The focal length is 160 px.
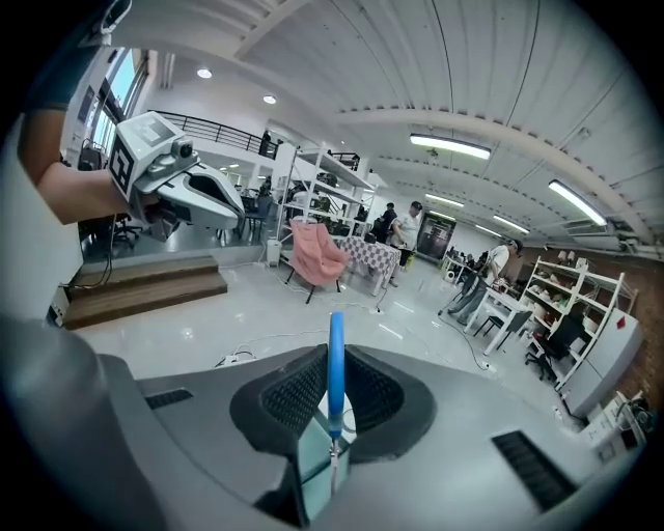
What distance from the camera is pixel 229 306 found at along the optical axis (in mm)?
1463

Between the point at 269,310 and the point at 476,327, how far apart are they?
144.79 inches

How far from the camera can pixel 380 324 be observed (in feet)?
6.329

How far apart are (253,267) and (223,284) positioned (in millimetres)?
847

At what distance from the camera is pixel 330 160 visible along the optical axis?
223.3 cm

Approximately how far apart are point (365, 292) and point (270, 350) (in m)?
1.876

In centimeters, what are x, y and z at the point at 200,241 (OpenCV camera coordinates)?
(-217.9, -42.6, 203.8)

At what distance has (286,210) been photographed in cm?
277.6

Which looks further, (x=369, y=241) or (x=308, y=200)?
(x=369, y=241)

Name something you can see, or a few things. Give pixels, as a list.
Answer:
- scissors (337,362)

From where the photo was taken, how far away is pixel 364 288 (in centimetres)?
282.5

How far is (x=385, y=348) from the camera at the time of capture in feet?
5.009

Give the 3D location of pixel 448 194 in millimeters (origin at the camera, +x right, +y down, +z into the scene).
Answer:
(4122, -2684, 4700)

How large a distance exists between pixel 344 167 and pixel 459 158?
253.4 centimetres

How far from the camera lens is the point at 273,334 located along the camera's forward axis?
133.6cm

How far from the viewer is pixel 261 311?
1.567m

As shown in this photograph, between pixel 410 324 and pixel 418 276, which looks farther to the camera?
pixel 418 276

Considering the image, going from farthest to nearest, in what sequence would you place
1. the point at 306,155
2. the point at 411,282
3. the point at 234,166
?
1. the point at 234,166
2. the point at 411,282
3. the point at 306,155
